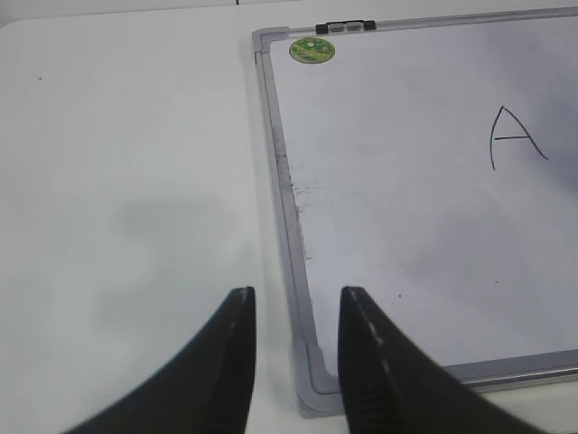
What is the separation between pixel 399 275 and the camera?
0.346 metres

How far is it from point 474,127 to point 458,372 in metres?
0.250

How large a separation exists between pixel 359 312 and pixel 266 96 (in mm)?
412

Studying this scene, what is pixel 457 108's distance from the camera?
465 mm

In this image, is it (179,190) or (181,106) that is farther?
(181,106)

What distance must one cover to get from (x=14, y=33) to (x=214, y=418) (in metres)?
0.659

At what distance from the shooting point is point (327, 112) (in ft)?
1.529

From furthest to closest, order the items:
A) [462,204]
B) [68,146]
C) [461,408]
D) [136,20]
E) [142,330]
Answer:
[136,20] > [68,146] > [462,204] > [142,330] > [461,408]

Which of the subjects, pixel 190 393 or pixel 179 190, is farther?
pixel 179 190

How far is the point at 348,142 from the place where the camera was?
0.438 meters

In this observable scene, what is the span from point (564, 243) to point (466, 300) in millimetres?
103

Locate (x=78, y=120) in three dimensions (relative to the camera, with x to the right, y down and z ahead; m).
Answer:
(-0.220, -0.085, 0.468)

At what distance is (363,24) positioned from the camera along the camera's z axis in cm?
56.3

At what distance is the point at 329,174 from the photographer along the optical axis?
41.2cm

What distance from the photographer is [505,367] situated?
302mm

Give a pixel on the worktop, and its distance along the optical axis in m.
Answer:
(127,181), 0.415 m

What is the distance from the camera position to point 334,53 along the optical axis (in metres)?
0.530

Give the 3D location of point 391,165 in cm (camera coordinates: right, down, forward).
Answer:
(9.6, -3.4, 41.8)
